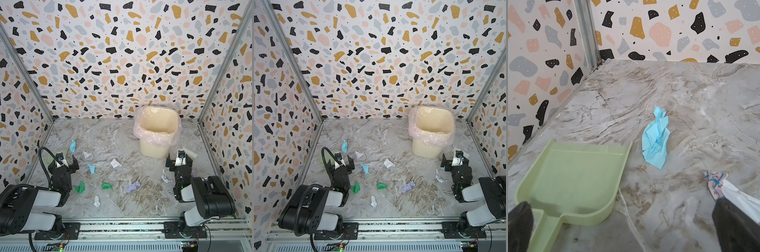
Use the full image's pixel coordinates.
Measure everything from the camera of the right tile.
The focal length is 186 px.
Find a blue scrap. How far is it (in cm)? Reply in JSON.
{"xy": [656, 139], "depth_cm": 25.9}
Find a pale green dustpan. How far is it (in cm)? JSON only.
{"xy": [573, 179], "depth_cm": 24.5}
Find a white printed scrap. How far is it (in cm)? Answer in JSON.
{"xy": [741, 199], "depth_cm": 18.9}
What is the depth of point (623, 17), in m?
0.49
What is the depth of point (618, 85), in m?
0.42
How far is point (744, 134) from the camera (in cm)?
26.7
